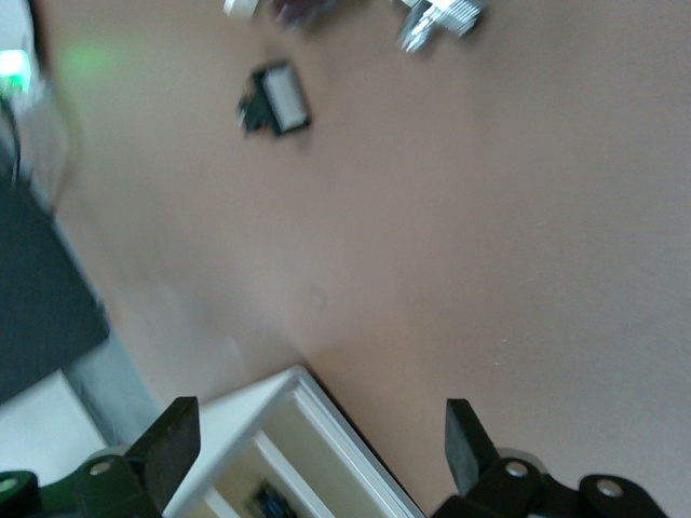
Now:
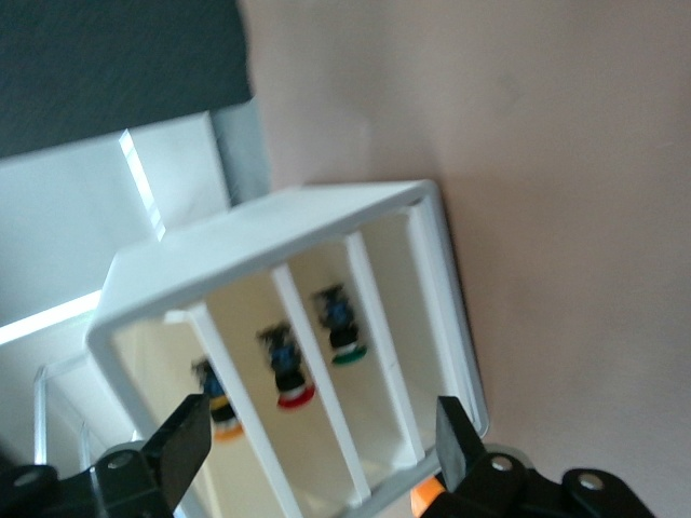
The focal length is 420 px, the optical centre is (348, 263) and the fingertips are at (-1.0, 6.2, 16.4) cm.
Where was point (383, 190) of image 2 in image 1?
[267, 387]
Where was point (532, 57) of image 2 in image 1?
[322, 272]
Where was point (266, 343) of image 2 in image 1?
out of view
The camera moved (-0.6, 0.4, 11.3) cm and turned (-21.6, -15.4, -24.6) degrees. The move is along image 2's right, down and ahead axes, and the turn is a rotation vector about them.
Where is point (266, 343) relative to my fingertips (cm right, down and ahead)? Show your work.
Same point in image 1: out of view, so can't triangulate
Depth by eye ≈ 39.2 cm
Right of the camera ≈ -7.8 cm
Down from the camera ≈ 7.5 cm
From the fingertips = (right, down, depth) − fingertips = (-7.8, 7.5, 39.2) − (-1.0, 6.2, 16.4) = (-6.8, 1.3, 22.8) cm
Between the fingers? no
